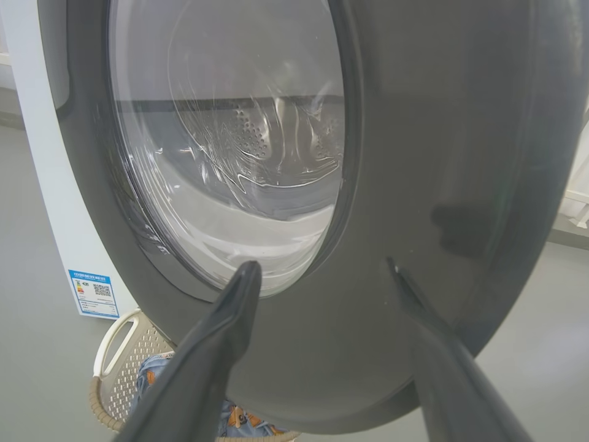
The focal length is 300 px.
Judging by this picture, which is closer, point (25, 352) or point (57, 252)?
point (25, 352)

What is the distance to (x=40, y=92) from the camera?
1.206 feet

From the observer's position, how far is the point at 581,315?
2.666 ft

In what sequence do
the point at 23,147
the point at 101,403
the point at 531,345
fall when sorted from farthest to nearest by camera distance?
the point at 23,147
the point at 531,345
the point at 101,403

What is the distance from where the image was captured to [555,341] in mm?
714

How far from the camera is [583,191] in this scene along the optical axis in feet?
3.748

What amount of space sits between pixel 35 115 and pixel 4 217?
56.5cm

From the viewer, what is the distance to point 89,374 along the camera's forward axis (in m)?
0.508

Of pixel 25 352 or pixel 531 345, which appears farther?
pixel 531 345

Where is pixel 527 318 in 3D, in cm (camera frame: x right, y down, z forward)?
(64.6, 27.2, 77.3)

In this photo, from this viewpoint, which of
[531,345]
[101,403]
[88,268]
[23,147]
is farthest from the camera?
[23,147]

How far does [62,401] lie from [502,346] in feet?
2.830

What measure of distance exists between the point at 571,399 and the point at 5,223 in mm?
1335

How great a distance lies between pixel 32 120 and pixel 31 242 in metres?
0.463

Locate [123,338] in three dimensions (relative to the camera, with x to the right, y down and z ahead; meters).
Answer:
(-0.232, 0.160, 0.439)

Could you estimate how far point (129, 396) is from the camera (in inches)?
17.04

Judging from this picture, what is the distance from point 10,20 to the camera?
1.060 ft

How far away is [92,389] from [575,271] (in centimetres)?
142.9

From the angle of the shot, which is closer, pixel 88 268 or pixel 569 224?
pixel 88 268

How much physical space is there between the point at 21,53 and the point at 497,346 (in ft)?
3.206

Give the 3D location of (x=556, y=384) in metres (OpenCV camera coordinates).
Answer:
(0.580, 0.366, 0.603)

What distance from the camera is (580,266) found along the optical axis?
1048 millimetres

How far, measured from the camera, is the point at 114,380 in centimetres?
41.0
